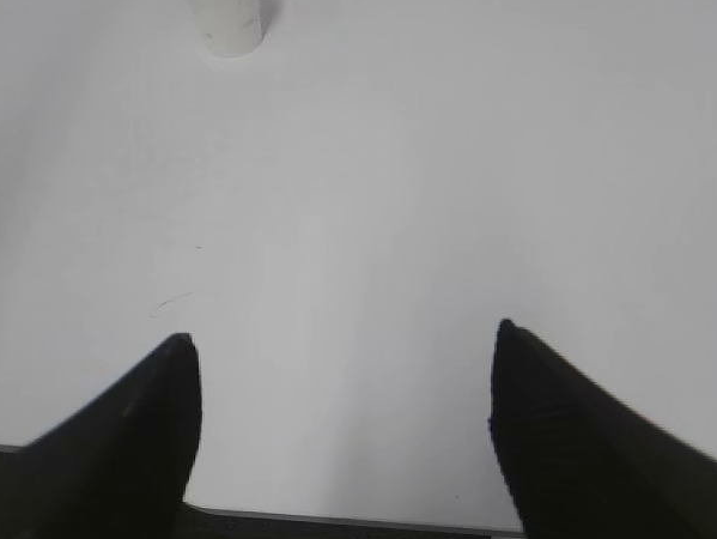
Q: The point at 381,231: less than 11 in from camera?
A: No.
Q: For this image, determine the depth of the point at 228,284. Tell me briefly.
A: Depth: 15.2 in.
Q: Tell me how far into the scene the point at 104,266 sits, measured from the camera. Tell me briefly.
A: About 15.7 in.
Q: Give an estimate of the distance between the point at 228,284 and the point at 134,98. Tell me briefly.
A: Estimated: 8.2 in.
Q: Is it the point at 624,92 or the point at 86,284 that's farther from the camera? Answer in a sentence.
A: The point at 624,92 is farther.
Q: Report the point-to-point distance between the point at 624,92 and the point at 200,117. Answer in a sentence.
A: My estimate is 13.4 in.
